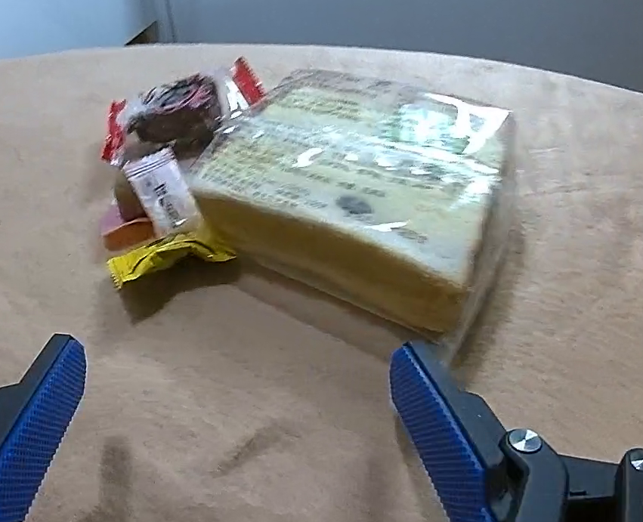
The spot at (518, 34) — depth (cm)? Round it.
The z-distance from the camera to the spot at (518, 34) is 61 cm.
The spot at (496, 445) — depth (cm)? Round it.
The z-distance from the camera to the spot at (496, 445) is 8 cm.
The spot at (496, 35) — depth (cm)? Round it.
The z-distance from the camera to the spot at (496, 35) is 62 cm.
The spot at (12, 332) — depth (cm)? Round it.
The z-distance from the camera to the spot at (12, 332) is 15 cm.
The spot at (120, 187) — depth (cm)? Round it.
The z-distance from the camera to the spot at (120, 187) is 19 cm.
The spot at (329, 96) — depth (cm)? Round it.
The z-distance from the camera to the spot at (329, 96) is 19 cm.
